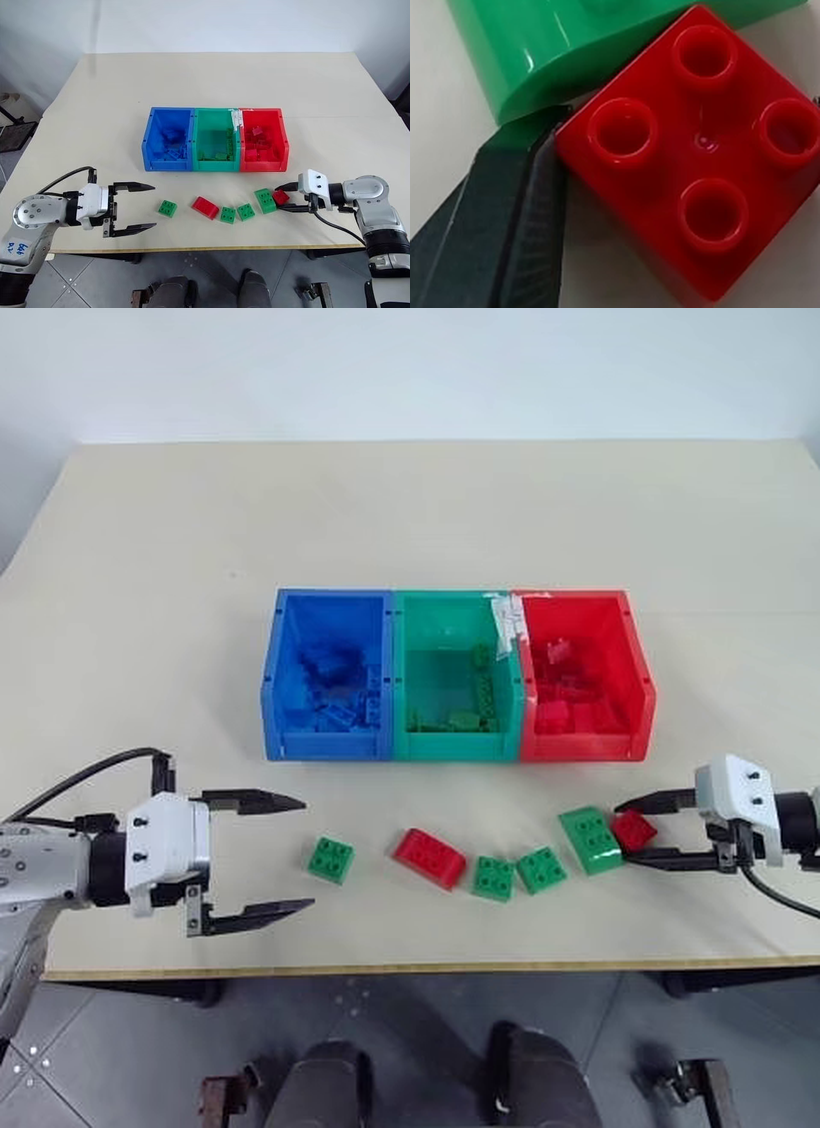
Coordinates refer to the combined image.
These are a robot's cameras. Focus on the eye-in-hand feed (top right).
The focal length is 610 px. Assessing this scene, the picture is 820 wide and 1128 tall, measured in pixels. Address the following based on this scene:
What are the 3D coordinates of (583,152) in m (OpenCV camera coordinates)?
(-0.004, 0.000, 0.086)

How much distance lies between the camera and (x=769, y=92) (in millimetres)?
87

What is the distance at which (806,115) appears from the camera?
0.275 feet

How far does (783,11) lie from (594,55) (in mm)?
43

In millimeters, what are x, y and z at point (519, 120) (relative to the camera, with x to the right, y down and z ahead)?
(-14, -5, 92)

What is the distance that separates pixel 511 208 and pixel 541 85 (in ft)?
0.08

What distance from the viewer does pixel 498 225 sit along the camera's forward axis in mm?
70

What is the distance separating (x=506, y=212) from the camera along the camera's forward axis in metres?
0.07

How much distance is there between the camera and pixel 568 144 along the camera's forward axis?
3.40 inches

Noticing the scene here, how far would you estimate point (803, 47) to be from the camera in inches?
4.36

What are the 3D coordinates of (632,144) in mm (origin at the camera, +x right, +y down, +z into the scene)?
(2, -1, 87)

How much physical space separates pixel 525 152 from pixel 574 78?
0.054ft

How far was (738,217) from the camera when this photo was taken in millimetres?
81

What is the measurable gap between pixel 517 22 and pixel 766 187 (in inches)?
1.69

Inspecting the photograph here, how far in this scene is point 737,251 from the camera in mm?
82

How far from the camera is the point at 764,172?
0.277ft

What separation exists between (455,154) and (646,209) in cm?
3.9

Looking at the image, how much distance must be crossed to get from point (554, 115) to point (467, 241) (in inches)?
1.12
